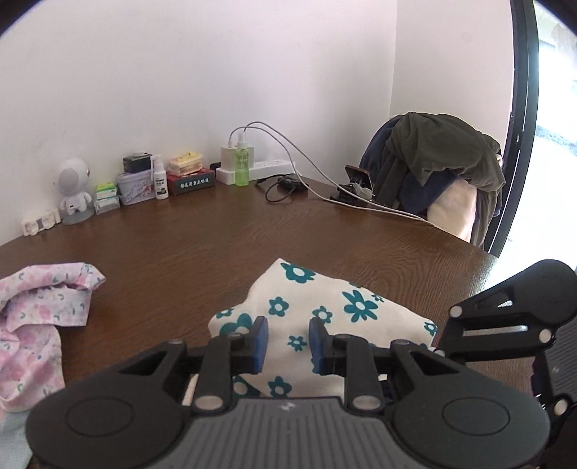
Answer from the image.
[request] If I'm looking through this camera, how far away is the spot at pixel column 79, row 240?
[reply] It's 14.2 in away.
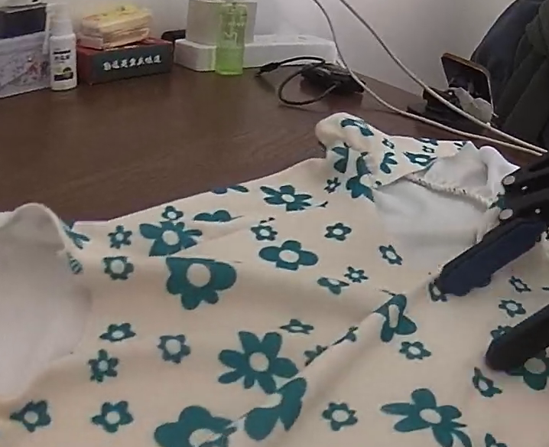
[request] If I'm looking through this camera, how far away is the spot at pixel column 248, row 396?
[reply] It's 8.0 in away.
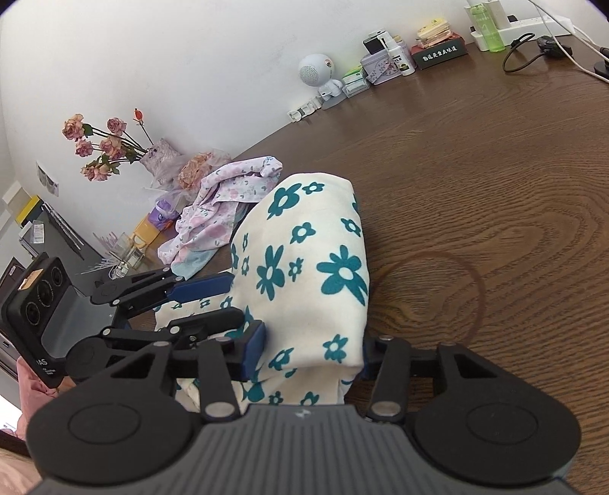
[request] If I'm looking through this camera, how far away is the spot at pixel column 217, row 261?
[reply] It's 15.0 in away.
